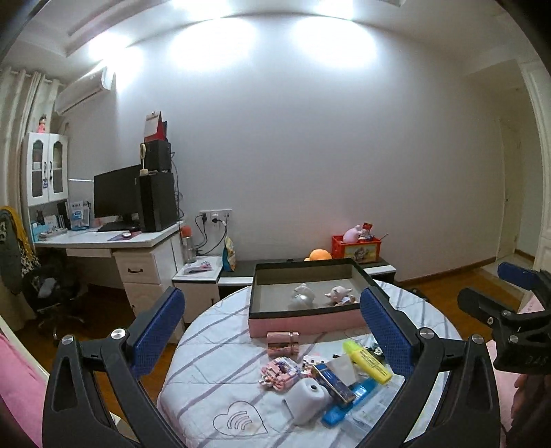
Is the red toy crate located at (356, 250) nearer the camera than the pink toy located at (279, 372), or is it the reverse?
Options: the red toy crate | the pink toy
the pink toy

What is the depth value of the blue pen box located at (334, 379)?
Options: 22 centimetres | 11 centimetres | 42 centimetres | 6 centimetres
22 centimetres

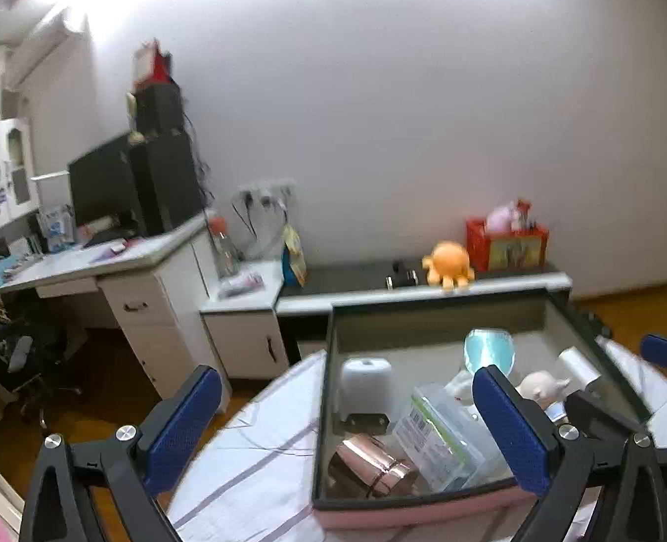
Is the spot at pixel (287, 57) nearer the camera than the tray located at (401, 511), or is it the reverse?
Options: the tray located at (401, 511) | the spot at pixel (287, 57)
the tray located at (401, 511)

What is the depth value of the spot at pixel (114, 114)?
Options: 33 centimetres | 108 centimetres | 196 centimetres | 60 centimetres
108 centimetres

